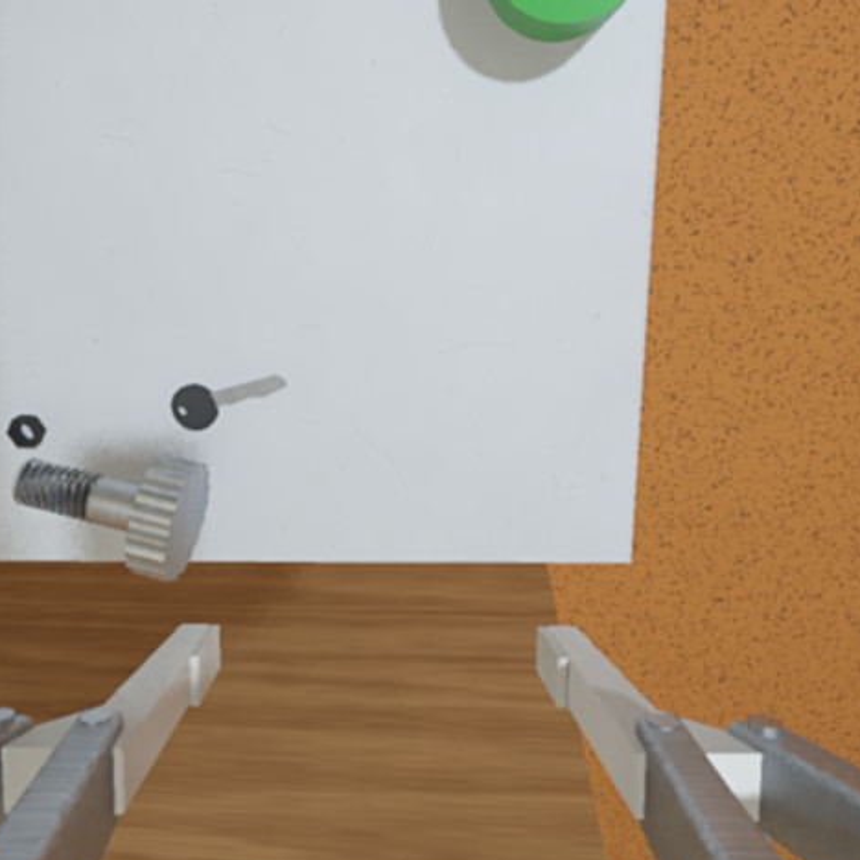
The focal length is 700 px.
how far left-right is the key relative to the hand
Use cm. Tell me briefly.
That's 6.7 cm to the left.
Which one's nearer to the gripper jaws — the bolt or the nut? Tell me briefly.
That's the bolt.
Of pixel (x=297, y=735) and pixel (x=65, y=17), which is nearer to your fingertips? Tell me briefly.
Pixel (x=65, y=17) is closer.
